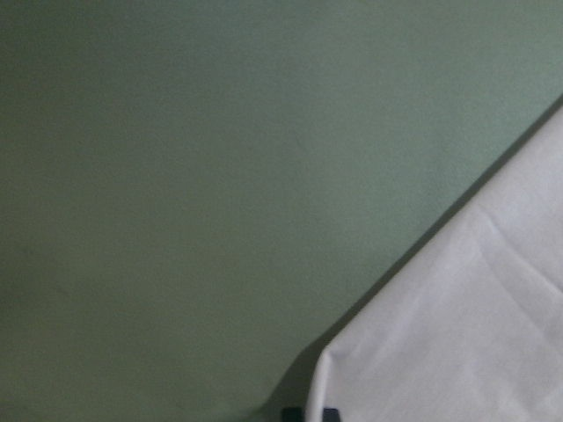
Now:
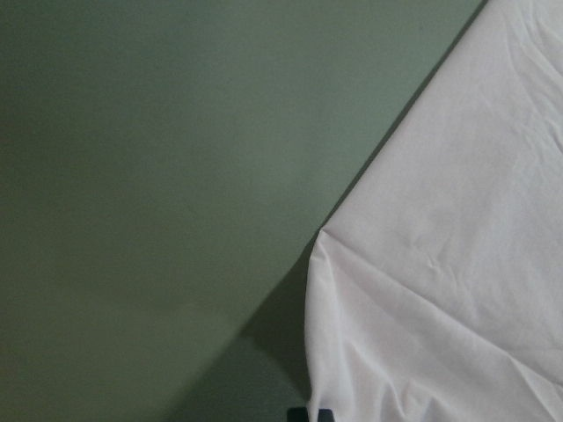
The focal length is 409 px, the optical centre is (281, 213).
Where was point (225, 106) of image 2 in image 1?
[361, 26]
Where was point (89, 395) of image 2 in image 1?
[136, 355]
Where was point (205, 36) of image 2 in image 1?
out of view
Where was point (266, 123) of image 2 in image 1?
[408, 55]
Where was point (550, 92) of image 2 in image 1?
out of view
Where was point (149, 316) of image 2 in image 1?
[226, 272]
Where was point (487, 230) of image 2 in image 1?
out of view
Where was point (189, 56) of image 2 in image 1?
out of view
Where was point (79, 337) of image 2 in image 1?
[137, 280]
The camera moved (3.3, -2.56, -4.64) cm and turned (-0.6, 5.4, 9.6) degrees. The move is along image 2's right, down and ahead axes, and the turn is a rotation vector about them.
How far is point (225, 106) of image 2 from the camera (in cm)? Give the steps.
In image 1: (361, 26)
Lens distortion: small
With the camera's turn undone = (361, 26) rotated by (0.6, -5.4, -9.6) degrees = (290, 15)
Shift in y = 15 - 106 = -91 px
Pixels from centre = 15 - 213 = -198 px
Depth = (focal length · move down - pixels from centre · move ahead) / shift = (409 · (-2.56) - (-198) · (-4.64)) / (-91) = (-1047.04 - 918.72) / (-91) = -1965.76 / (-91) = 21.6 cm
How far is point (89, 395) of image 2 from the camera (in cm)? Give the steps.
In image 1: (136, 355)
Lens distortion: small
With the camera's turn undone = (136, 355) rotated by (0.6, -5.4, -9.6) degrees = (119, 381)
Shift in x = 119 - 89 = 30 px
Pixels from centre = 119 - 281 = -162 px
Depth = (focal length · move right - pixels from centre · move ahead) / shift = (409 · 3.3 - (-162) · (-4.64)) / 30 = (1349.7 - 751.68) / 30 = 598.02 / 30 = 19.9 cm
